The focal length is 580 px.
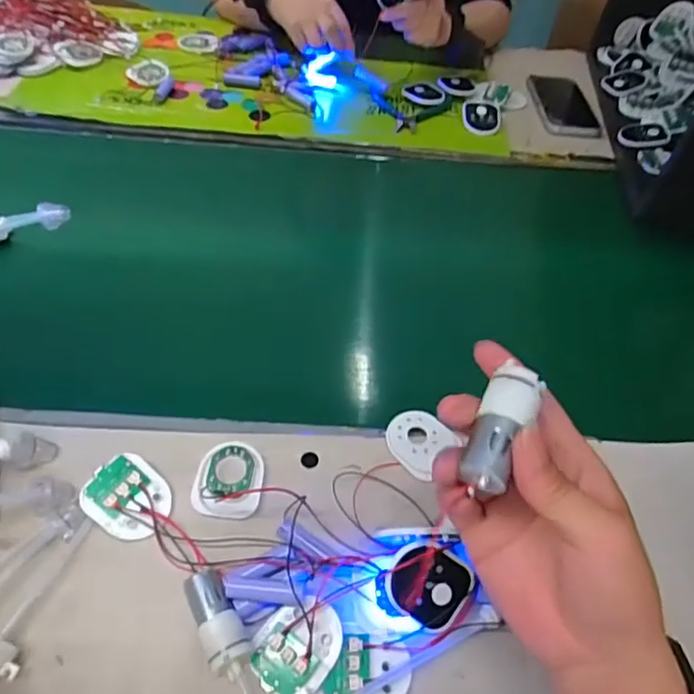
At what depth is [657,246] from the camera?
755 millimetres

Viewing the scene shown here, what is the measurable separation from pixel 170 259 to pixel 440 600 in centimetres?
51.5

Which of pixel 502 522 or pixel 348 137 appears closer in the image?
pixel 502 522

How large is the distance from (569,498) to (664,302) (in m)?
0.63

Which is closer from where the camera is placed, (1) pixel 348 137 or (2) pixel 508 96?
(1) pixel 348 137

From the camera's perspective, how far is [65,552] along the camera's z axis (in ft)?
1.28

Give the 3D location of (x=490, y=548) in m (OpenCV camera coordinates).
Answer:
(0.075, 0.105, 0.303)

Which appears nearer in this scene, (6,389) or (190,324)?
(6,389)

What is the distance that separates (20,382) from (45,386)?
0.03 metres

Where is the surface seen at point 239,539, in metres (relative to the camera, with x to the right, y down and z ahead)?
(-0.075, 0.135, 0.406)

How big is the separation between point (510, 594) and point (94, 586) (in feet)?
0.88

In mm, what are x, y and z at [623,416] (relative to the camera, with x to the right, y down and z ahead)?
(384, 97, 806)

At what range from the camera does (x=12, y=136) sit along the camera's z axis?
72.5cm

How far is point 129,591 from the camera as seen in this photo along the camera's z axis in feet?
1.26

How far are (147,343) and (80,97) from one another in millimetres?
345

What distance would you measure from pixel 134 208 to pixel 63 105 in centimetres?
17.2

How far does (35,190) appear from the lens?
0.73 m

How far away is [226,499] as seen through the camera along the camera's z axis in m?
0.42

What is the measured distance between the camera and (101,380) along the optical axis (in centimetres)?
67.0

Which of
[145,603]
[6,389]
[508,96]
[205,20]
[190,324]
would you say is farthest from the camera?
[205,20]

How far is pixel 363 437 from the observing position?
469mm

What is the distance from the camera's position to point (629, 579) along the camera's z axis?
0.26 metres

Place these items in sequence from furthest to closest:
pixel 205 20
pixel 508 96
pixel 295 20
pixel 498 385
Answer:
pixel 205 20
pixel 508 96
pixel 295 20
pixel 498 385
